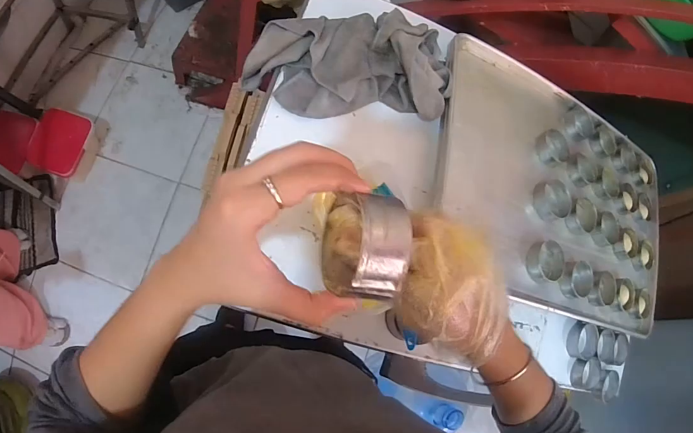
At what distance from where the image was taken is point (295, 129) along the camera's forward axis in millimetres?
487

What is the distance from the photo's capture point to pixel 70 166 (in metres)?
0.971

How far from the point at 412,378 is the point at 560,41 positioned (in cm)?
84.0

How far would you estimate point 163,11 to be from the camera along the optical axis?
131.2 cm

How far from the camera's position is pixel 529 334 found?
0.545m

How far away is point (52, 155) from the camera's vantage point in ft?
3.108

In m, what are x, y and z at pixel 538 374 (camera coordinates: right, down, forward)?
(0.176, 0.137, 0.296)

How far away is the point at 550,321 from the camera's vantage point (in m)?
0.558

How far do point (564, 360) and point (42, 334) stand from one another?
1.375 metres

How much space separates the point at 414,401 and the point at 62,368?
2.638ft

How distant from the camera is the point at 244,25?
82.1 centimetres

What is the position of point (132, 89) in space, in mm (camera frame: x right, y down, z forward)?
(-770, -483, 1222)

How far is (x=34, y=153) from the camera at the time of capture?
0.929m

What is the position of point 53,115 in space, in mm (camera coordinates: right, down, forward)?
(-930, -344, 962)

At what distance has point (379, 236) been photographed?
20.1 cm
